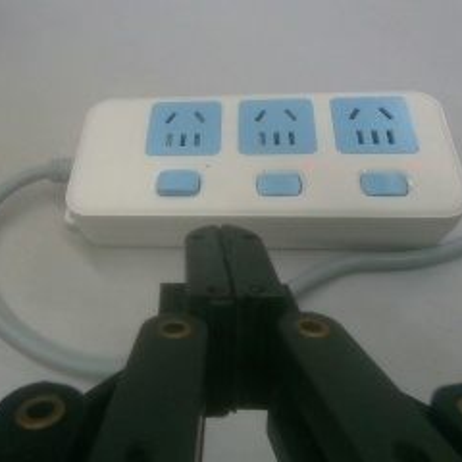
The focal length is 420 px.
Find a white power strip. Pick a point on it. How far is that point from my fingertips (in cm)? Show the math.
Where the fingertips would meet: at (214, 263), depth ≈ 11.2 cm
White power strip: at (320, 168), depth ≈ 17.4 cm
Ahead = object depth - fingertip depth = 17.4 - 11.2 = 6.2 cm
Right of the fingertips ≈ 4.9 cm
Down from the fingertips ≈ -3.5 cm
Total distance = sqrt(ahead^2 + right^2 + down^2) = sqrt(6.2^2 + 4.9^2 + (-3.5)^2) = 8.6 cm
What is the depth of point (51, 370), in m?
0.173
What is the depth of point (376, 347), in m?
0.164
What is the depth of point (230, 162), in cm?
18.1
